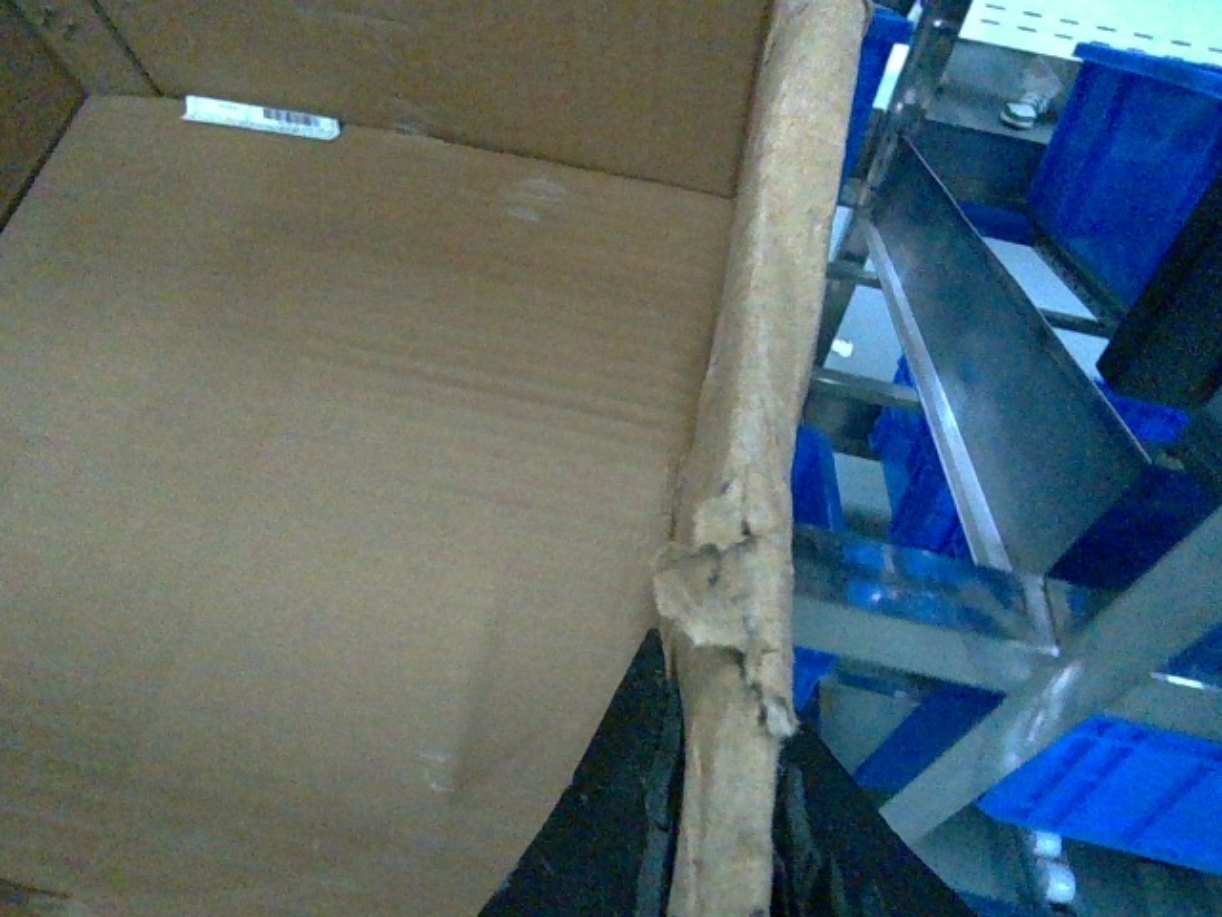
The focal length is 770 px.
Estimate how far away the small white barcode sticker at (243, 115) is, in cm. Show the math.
Physical size ≈ 6.8 cm
Edge pixels: (186, 107), (339, 130)
Apparent size = √((339 − 186)² + (130 − 107)²) = 155 px
Distance from the camera = focal length × physical size ÷ apparent size = 770 × 6.8 ÷ 155 = 33.8 cm
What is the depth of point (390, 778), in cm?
22.7
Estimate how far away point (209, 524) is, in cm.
25.4
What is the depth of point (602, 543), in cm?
25.5
